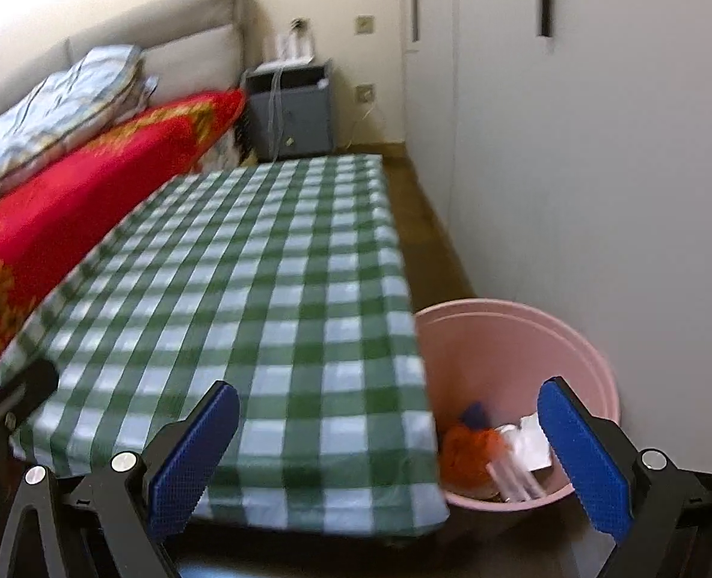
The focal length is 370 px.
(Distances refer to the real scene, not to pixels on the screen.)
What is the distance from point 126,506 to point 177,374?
285mm

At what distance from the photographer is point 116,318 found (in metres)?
0.38

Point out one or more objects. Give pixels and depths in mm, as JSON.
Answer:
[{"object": "orange wad", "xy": [469, 448], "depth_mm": 390}, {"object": "pink bin", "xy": [580, 352], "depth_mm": 343}, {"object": "green checked cloth", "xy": [267, 298], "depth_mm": 390}]

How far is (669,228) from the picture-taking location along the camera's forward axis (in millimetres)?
212

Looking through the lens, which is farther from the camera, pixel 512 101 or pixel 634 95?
pixel 512 101

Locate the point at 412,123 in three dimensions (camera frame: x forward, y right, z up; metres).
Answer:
(1.400, 0.222, 0.681)

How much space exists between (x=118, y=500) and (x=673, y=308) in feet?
1.12

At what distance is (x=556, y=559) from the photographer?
342mm

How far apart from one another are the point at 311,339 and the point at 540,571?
0.43 metres

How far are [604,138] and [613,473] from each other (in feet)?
1.13

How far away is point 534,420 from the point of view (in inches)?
15.57

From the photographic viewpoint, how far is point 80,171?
0.55 metres

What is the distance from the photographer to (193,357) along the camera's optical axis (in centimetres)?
32.6

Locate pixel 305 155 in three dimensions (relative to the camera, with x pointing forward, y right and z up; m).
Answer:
(1.402, -0.209, 0.531)

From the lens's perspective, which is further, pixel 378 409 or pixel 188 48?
pixel 188 48

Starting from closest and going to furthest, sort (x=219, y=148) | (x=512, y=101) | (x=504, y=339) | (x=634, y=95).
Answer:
(x=634, y=95), (x=504, y=339), (x=512, y=101), (x=219, y=148)

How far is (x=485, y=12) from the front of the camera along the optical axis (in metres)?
0.48

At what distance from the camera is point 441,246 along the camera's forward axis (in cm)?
105.5
